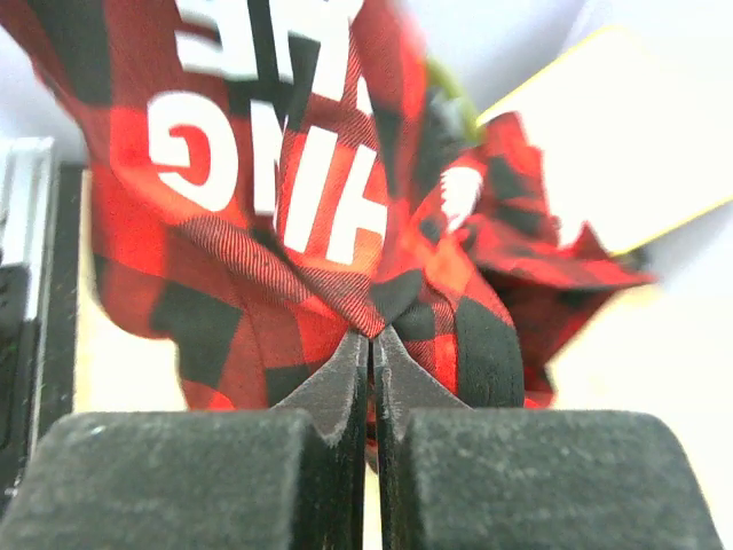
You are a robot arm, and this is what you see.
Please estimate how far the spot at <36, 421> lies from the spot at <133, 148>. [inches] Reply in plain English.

Measured point to point, the spot at <36, 421> and the spot at <133, 148> are 17 inches apart.

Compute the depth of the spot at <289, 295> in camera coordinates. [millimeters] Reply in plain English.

The spot at <289, 295> lies at roughly 129 millimeters from the camera.

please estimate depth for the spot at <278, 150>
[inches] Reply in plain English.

From where the picture was taken, the spot at <278, 150> is about 5 inches away.

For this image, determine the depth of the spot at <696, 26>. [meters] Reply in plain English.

The spot at <696, 26> is at a depth of 0.50 meters.

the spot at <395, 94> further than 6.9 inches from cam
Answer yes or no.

No.

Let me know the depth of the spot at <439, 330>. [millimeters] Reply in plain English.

The spot at <439, 330> lies at roughly 143 millimeters from the camera.

